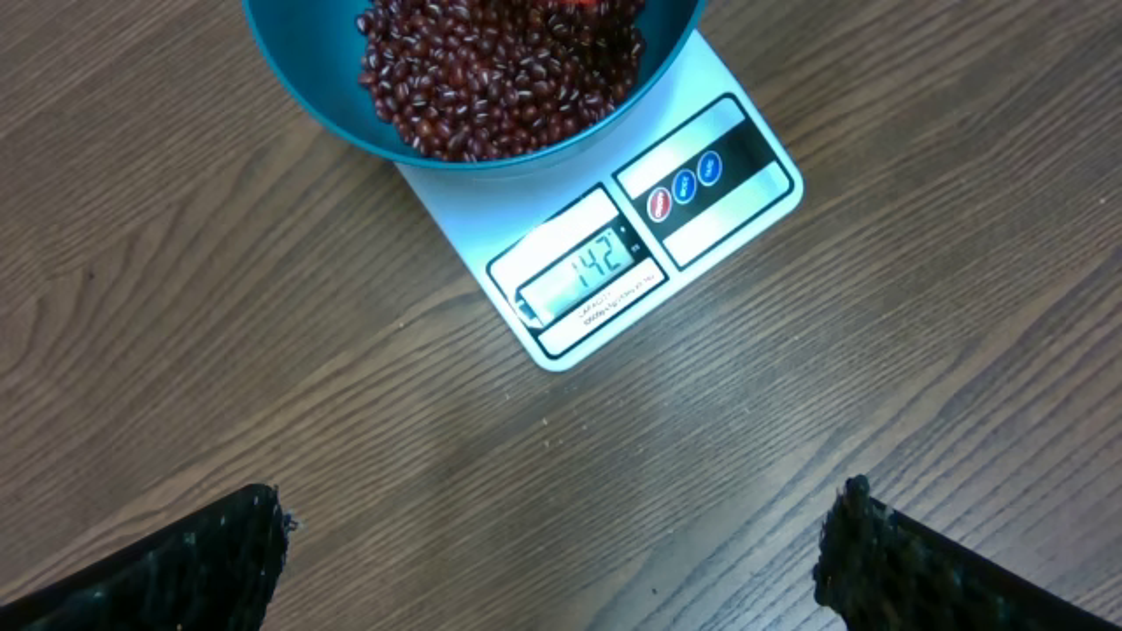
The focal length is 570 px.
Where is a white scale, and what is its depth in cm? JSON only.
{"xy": [586, 235], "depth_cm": 26.6}
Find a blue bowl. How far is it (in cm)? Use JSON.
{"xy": [309, 41], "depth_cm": 22.4}
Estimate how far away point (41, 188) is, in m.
0.308
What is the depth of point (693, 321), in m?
0.280
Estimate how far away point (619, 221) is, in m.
0.266
